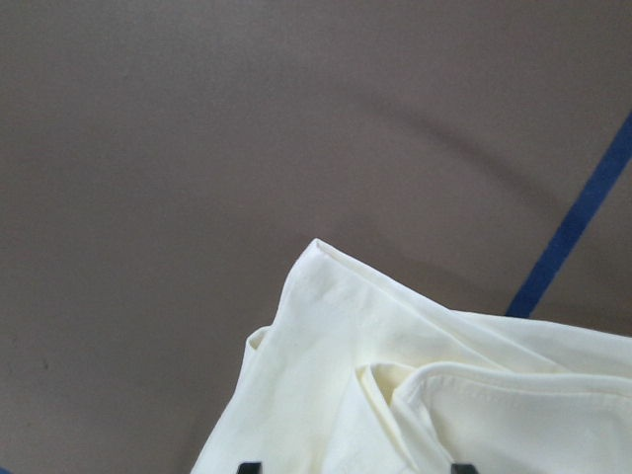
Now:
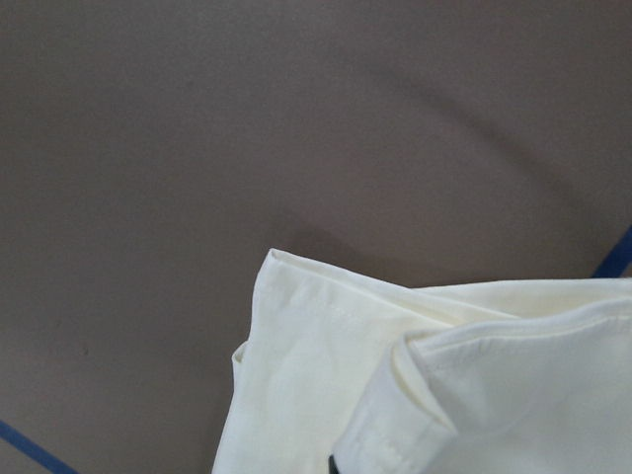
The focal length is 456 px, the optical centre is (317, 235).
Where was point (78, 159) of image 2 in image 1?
[19, 166]
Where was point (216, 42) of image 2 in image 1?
[149, 32]
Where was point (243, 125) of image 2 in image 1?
[184, 116]
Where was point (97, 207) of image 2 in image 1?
[43, 215]
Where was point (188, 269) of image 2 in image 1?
[142, 270]
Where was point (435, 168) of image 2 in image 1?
[384, 142]
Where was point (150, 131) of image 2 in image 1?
[90, 131]
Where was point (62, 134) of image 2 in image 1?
[1, 142]
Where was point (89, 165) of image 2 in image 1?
[31, 171]
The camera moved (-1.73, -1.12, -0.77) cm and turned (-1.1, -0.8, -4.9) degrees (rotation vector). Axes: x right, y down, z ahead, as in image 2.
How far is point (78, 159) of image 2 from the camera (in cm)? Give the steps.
Match in image 1: (19, 166)
Lens distortion: small
With the camera's turn undone = (19, 166) rotated by (1.1, 0.8, 4.9) degrees = (34, 133)
Disparity in x = 34 − 78 = -44 px
Pixels from centre = 34 − 317 = -283 px
Depth = (focal length × move right − pixels from centre × move ahead) ÷ disparity = (456 × (-1.73) − (-283) × (-0.77)) ÷ (-44) = (-788.88 − 217.91) ÷ (-44) = -1006.79 ÷ (-44) = 22.9 cm
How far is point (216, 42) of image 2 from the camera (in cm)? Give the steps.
Match in image 1: (149, 32)
Lens distortion: small
With the camera's turn undone = (149, 32) rotated by (1.1, 0.8, 4.9) degrees = (173, 9)
Disparity in x = 173 − 216 = -43 px
Pixels from centre = 173 − 317 = -144 px
Depth = (focal length × move right − pixels from centre × move ahead) ÷ disparity = (456 × (-1.73) − (-144) × (-0.77)) ÷ (-43) = (-788.88 − 110.88) ÷ (-43) = -899.76 ÷ (-43) = 20.9 cm
